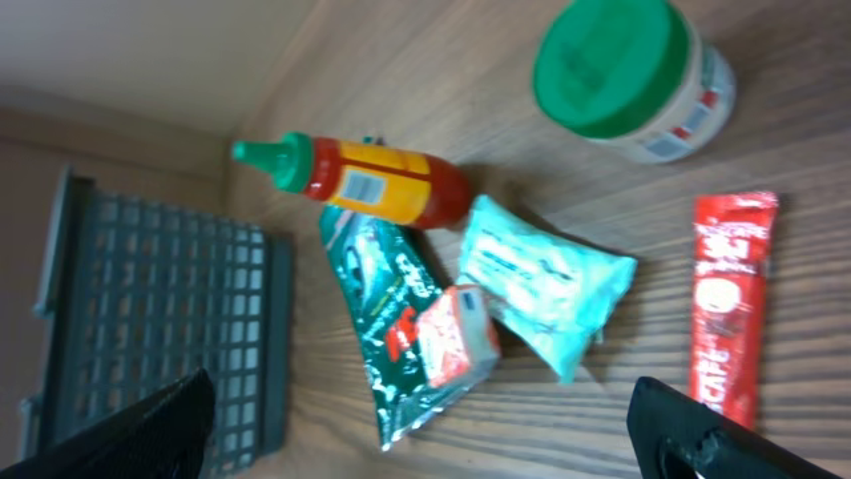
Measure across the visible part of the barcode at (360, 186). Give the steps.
Actual span ~ 2.8 cm
Endpoints: (344, 183), (382, 192)
Span in the image = sqrt((382 - 344)**2 + (192 - 183)**2) = 39 px
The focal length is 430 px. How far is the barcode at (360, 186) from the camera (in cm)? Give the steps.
Depth = focal length * actual span / span in the image = 430 * 2.8 / 39 = 30.9 cm
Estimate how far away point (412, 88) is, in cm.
44.9
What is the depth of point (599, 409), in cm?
25.7
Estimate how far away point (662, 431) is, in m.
0.08
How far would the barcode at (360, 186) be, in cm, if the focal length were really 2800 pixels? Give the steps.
Depth = focal length * actual span / span in the image = 2800 * 2.8 / 39 = 201.0 cm
